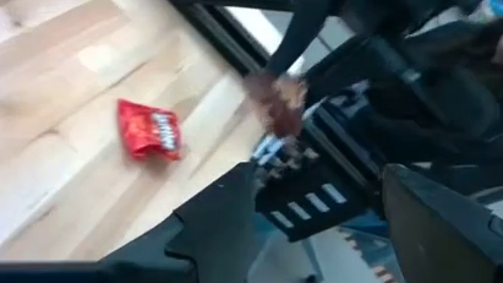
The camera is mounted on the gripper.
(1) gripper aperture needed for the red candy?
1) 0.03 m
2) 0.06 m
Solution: 2
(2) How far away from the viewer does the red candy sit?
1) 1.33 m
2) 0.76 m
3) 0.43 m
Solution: 3
